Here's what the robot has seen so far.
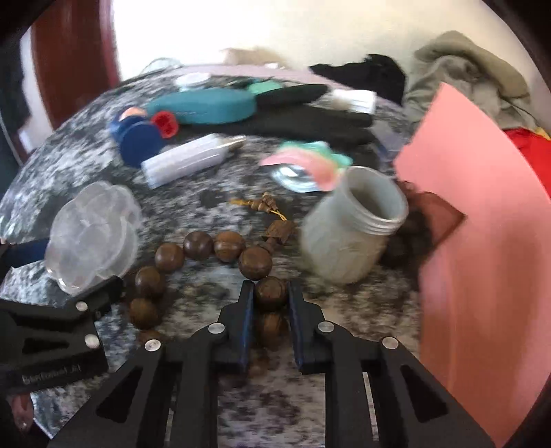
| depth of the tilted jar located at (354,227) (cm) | 10.5 |
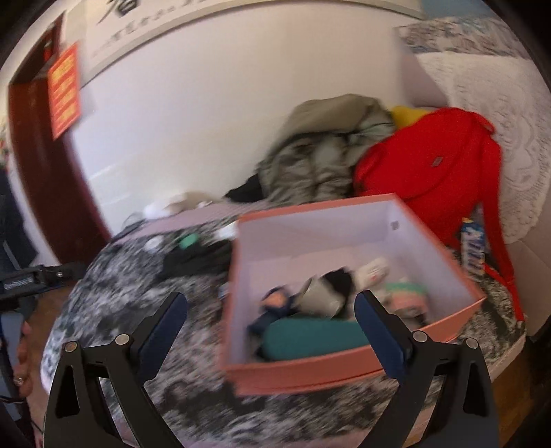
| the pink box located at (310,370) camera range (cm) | 18.8 |
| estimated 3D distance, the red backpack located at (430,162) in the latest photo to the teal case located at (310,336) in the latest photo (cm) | 49.4 |
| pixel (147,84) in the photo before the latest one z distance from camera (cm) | 35.4 |
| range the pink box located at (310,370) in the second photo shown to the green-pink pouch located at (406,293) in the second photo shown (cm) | 21.9 |
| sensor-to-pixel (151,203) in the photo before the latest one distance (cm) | 15.7 |
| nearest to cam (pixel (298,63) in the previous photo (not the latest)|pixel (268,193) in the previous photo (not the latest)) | pixel (268,193) in the previous photo (not the latest) |
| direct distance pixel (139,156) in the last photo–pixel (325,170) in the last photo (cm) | 80.5 |
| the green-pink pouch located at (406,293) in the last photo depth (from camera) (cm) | 29.5 |
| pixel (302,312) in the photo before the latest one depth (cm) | 8.9 |
